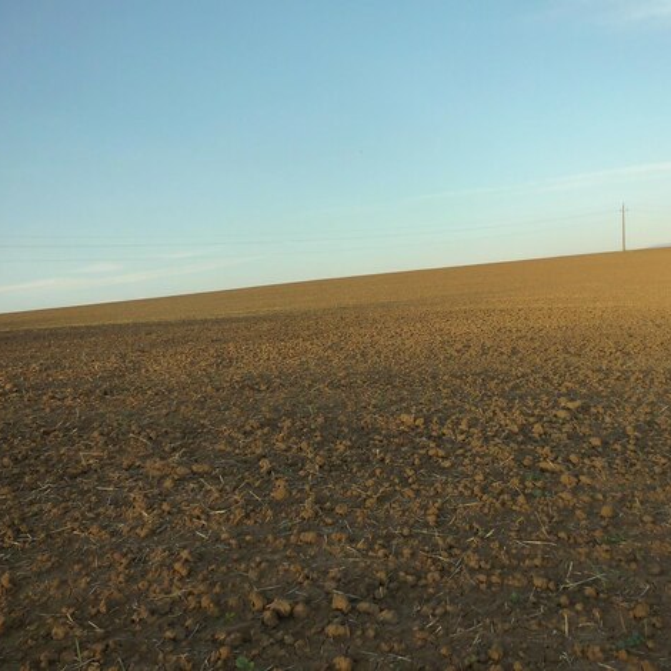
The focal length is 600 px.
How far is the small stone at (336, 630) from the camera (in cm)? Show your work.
Edges: (325, 632), (349, 628)
True size ≈ 13.4 cm
Apparent size = √((349 − 325)² + (632 − 628)²) = 24 px
Depth = focal length × true size ÷ apparent size = 600 × 13.4 ÷ 24 = 335.0 cm
